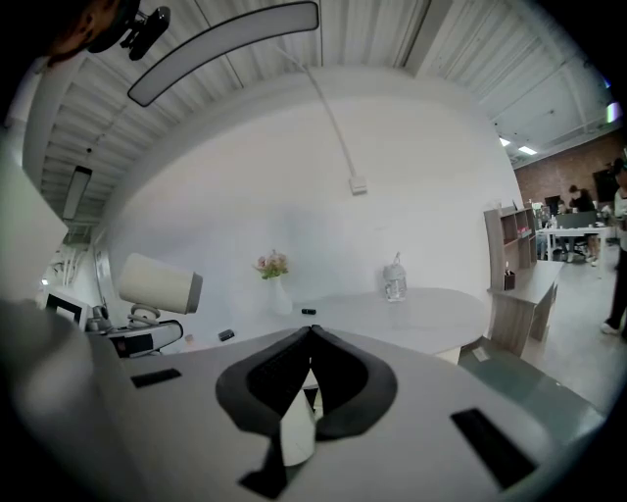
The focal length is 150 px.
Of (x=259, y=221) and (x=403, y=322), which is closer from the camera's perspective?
(x=403, y=322)

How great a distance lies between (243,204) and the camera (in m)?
0.810

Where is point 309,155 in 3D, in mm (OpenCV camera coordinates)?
(-25, -566, 779)

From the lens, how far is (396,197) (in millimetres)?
757

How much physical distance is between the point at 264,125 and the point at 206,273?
1.058 meters

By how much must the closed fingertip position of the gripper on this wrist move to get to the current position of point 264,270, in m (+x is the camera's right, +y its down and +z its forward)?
(-0.224, 0.033, 0.564)

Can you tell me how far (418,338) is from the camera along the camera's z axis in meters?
0.308

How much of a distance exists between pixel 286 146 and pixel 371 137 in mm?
532

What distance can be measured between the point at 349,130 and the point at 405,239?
0.746m

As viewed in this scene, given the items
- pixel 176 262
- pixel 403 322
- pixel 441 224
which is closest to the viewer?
pixel 403 322

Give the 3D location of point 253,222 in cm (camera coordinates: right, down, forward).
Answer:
(-34.7, -17.1, 80.9)

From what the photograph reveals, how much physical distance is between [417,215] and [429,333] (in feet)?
2.268

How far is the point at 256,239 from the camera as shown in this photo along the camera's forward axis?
2.660 feet

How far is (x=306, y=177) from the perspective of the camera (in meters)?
0.785

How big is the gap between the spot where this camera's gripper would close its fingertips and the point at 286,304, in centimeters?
63.4

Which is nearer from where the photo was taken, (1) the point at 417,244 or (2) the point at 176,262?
(1) the point at 417,244

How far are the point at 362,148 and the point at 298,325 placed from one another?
1.006 m

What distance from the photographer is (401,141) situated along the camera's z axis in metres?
0.738

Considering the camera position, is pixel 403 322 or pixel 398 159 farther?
pixel 398 159

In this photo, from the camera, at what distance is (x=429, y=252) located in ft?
2.469

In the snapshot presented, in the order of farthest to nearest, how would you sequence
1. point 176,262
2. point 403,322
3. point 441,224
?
point 176,262 > point 441,224 > point 403,322

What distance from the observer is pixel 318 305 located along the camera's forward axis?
731mm

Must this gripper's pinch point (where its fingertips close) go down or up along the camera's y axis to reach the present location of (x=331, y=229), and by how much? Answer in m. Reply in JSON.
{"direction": "up", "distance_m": 0.170}

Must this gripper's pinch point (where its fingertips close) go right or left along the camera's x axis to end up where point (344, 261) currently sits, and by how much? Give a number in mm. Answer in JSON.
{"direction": "right", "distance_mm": 174}

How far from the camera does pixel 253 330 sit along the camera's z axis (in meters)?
0.581

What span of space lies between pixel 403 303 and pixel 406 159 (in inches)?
33.05

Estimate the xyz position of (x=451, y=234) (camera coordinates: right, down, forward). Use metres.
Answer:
(0.876, -0.108, 0.738)
